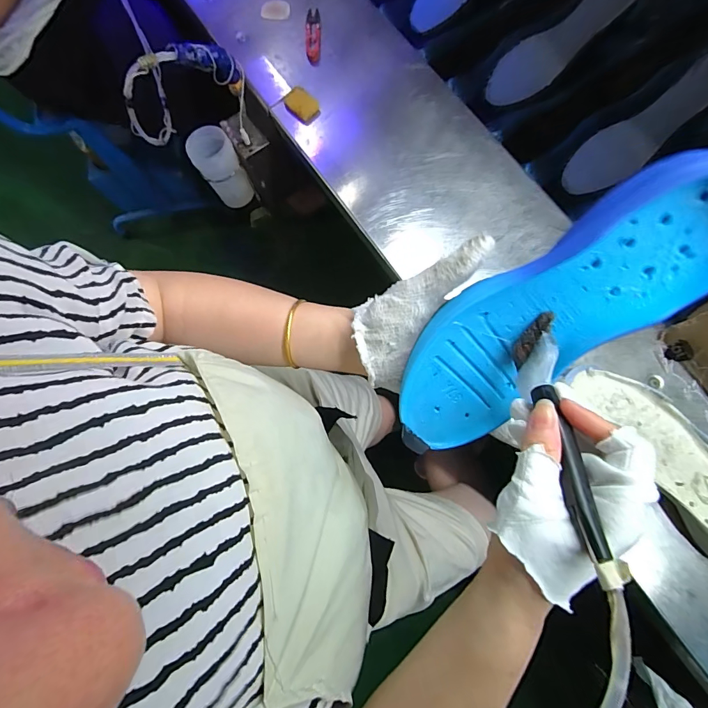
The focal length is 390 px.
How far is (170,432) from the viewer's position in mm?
175

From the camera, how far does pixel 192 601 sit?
143 mm

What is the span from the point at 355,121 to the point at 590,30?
0.364 meters

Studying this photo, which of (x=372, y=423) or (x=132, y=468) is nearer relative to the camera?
(x=132, y=468)

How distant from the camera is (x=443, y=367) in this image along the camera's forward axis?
299 mm

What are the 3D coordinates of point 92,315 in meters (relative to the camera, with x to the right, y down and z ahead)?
(-0.160, -0.024, 0.242)

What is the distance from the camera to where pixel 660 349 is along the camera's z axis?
1.640 ft

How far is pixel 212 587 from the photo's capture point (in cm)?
15.1

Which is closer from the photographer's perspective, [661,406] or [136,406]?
[136,406]

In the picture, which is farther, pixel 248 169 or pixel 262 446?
pixel 248 169

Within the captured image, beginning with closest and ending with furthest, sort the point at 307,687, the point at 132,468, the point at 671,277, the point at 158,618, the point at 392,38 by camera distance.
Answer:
the point at 158,618, the point at 132,468, the point at 307,687, the point at 671,277, the point at 392,38

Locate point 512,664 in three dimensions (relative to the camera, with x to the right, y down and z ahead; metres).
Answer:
(0.087, 0.170, 0.216)

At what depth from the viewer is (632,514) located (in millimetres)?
200

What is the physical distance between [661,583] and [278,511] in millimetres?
487

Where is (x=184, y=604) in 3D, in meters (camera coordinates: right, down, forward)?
(-0.060, 0.089, 0.141)

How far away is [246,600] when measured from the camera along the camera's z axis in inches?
6.61

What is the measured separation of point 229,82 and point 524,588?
733mm

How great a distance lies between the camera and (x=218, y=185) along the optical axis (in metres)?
0.708

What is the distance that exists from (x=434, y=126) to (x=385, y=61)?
0.142 meters

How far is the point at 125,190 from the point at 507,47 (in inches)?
43.71

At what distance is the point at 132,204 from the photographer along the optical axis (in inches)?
49.40

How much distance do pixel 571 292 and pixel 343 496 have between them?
0.211 metres

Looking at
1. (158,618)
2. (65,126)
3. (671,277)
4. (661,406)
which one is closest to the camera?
(158,618)
